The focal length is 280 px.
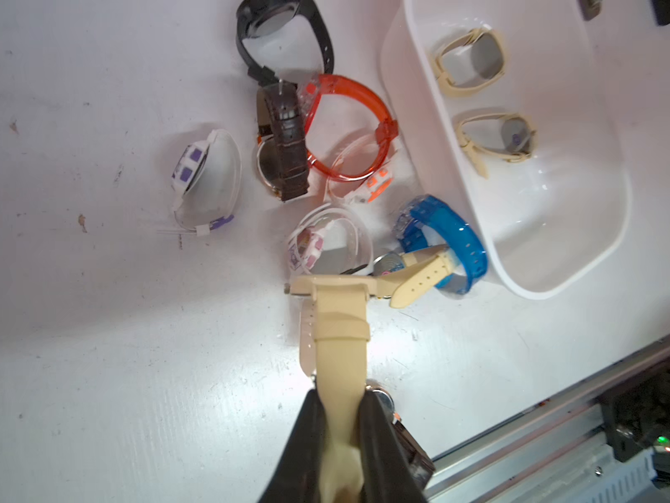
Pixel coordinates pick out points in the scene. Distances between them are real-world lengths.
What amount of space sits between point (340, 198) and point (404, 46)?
0.113m

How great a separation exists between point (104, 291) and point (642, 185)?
0.558 meters

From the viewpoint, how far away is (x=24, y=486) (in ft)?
0.553

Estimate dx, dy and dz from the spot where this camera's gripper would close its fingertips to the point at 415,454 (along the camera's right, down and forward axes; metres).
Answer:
(0.049, 0.069, 0.080)

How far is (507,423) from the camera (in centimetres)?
27.3

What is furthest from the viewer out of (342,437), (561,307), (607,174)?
(561,307)

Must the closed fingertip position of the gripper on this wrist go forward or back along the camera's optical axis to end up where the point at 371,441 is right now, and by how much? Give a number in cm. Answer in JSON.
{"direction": "back", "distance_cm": 2.5}

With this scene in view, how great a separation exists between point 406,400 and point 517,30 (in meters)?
0.340

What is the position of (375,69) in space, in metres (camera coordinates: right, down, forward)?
(0.035, -0.146, 0.238)

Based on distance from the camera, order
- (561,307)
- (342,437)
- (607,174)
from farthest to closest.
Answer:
(561,307), (607,174), (342,437)

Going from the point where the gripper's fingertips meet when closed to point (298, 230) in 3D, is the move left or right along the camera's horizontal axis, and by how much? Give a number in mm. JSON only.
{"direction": "left", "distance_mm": 26}

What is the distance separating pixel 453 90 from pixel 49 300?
0.334 metres

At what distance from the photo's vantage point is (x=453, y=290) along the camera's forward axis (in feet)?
0.689

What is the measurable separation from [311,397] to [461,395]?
0.225 metres

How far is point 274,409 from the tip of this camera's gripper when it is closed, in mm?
137

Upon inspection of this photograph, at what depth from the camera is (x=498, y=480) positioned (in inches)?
10.51

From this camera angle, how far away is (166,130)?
19.2 cm

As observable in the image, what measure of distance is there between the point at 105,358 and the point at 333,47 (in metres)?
0.261

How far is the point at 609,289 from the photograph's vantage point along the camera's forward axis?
31.9 centimetres

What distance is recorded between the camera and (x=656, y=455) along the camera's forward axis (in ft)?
1.083

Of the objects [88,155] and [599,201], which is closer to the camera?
[88,155]

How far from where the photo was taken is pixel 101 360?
18.0 cm

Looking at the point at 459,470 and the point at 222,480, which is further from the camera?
the point at 459,470

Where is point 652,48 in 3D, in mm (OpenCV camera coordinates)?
(409, -245, 352)

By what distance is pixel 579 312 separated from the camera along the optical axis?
304 mm

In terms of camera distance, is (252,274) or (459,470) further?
(459,470)

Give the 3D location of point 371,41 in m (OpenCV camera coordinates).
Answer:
(0.031, -0.168, 0.237)
